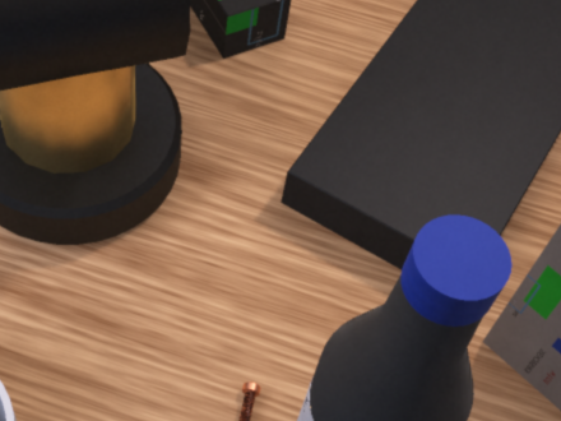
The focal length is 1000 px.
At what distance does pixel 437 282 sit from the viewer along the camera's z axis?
0.979 ft

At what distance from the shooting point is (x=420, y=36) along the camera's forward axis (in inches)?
24.71

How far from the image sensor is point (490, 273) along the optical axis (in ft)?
0.992

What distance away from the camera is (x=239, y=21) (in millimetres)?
619

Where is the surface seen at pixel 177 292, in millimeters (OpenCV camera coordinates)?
(-57, 45, 547)

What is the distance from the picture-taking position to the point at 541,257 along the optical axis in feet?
1.557

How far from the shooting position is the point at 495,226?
55.6cm

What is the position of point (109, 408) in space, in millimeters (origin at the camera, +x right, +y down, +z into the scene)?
(-88, 102, 505)

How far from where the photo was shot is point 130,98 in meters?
0.531

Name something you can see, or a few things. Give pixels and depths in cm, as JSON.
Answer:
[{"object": "bottle", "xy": [399, 371], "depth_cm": 34.1}, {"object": "box", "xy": [451, 109], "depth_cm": 59.8}, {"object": "bolt", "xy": [245, 415], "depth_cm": 50.5}]

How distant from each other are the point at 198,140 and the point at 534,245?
8.20 inches

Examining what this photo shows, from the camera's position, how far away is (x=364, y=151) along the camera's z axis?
0.574m
